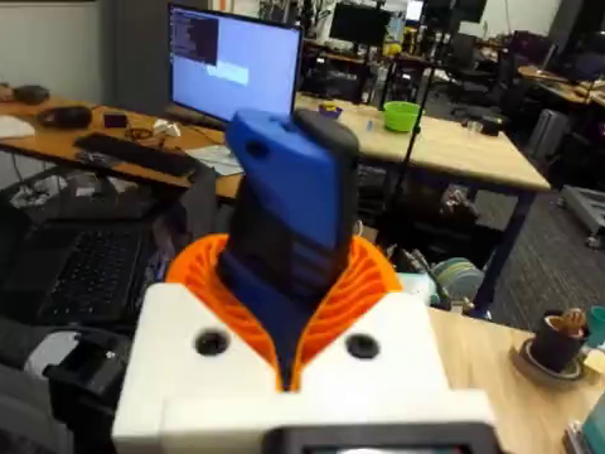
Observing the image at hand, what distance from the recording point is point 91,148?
1665 mm

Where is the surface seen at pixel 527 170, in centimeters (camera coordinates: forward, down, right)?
(237.2, -28.1, 111.6)

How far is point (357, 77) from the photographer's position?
16.420ft

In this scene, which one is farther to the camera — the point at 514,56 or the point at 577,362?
the point at 514,56

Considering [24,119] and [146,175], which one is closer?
[146,175]

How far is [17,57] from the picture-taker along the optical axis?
252.4 cm

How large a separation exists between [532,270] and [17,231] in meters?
2.996

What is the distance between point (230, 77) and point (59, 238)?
96.5 cm

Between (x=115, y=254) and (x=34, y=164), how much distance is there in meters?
2.506

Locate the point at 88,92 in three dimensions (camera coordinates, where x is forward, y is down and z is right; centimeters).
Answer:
(335.4, -101.2, -160.8)

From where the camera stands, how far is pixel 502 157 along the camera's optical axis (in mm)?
2537

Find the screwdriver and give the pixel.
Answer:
(293, 215)

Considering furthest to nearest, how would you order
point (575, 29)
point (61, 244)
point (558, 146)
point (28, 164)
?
point (575, 29)
point (558, 146)
point (28, 164)
point (61, 244)

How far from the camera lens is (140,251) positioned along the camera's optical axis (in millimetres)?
945

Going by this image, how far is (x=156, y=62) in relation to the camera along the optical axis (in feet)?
10.911

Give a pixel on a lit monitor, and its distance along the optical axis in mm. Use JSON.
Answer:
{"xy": [236, 63], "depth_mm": 1633}

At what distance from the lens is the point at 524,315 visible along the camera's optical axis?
2646mm

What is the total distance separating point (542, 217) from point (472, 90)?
3.468 metres

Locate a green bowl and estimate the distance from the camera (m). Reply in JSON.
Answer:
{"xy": [400, 116], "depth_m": 2.552}

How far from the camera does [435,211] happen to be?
99.18 inches
